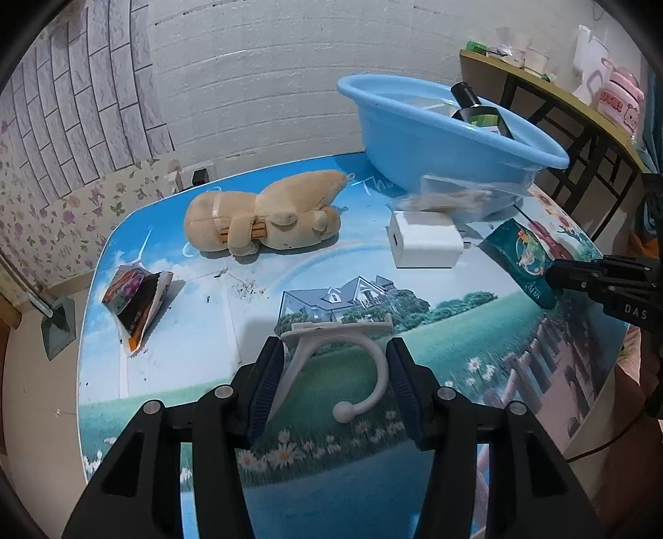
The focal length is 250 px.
Operator: Looking at this image, is the plush toy too wide for a gripper whose fingers open to 0.021 m?
Robot: yes
Operator: Using the wrist camera's axes, express the position of the plush toy at [291, 214] relative to the white charger cube at [422, 238] as left/right, up/down and forward/back distances. Give it in m. Round it.
Robot: left by 0.08 m, up by 0.01 m and back by 0.01 m
